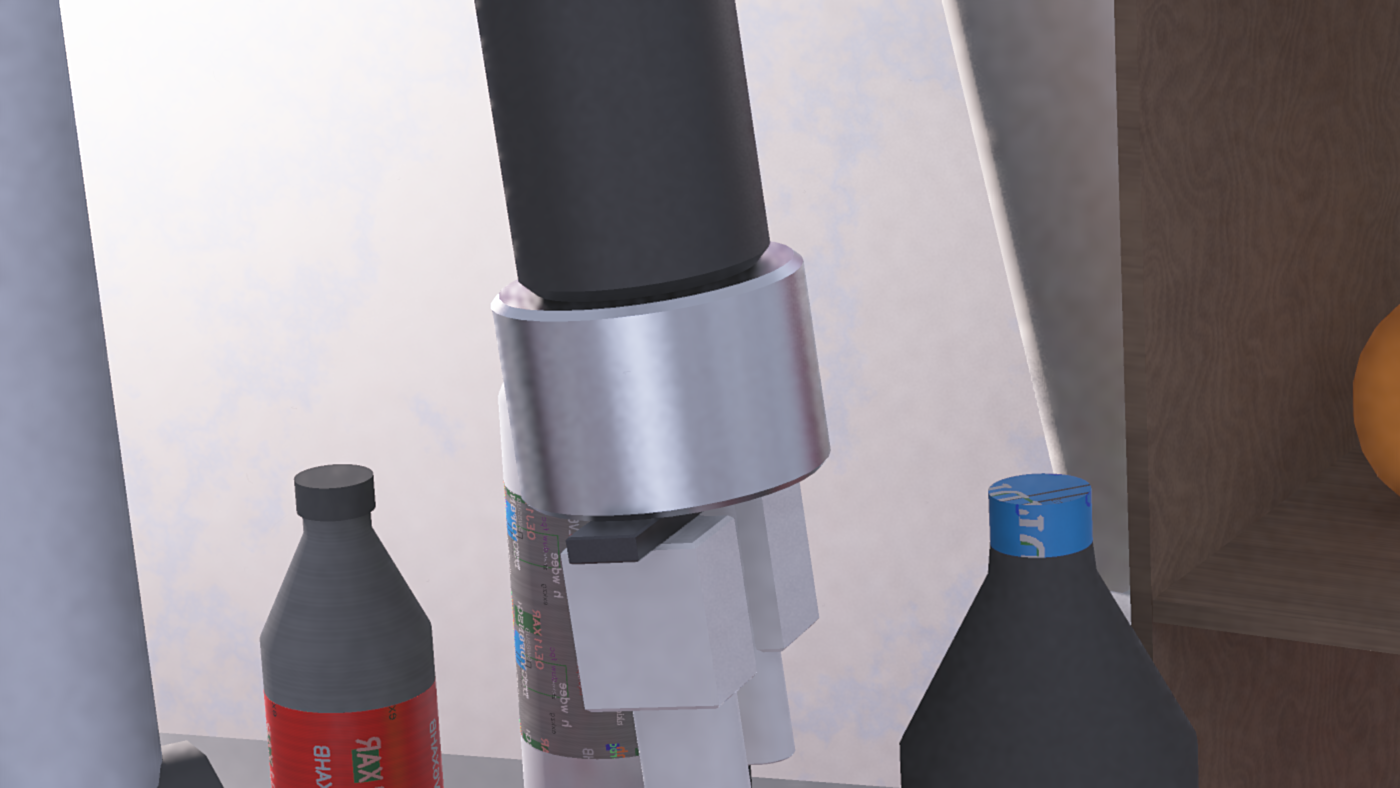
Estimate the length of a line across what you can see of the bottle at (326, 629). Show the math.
True span ≈ 6.4 cm
Opposite edges: (260, 635), (430, 622)
Span in pixels = sqrt((430 - 260)^2 + (635 - 622)^2) = 170 px
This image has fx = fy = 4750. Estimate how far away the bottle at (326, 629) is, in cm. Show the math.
Depth = focal length * true span / span in pixels = 4750 * 6.4 / 170 = 178.8 cm
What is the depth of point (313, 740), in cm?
178.0
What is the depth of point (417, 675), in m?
1.786
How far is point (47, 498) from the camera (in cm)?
143.6
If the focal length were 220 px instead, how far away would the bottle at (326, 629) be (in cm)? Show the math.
Depth = focal length * true span / span in pixels = 220 * 6.4 / 170 = 8.3 cm
